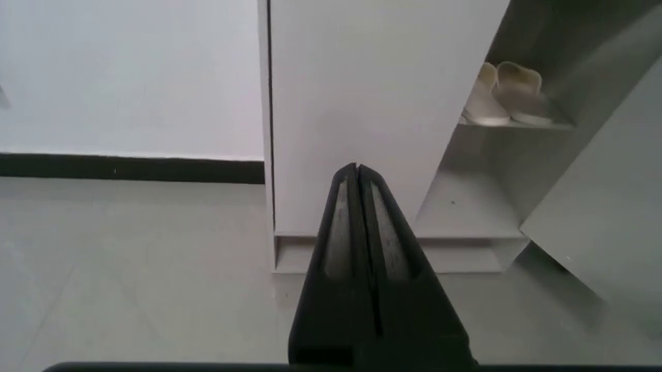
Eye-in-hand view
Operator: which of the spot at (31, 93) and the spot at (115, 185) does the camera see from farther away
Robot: spot at (115, 185)
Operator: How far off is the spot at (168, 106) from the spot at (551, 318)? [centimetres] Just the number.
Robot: 90.6
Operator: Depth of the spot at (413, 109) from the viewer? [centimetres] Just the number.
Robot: 42.1
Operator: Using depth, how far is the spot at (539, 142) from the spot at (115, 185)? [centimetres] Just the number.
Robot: 93.1
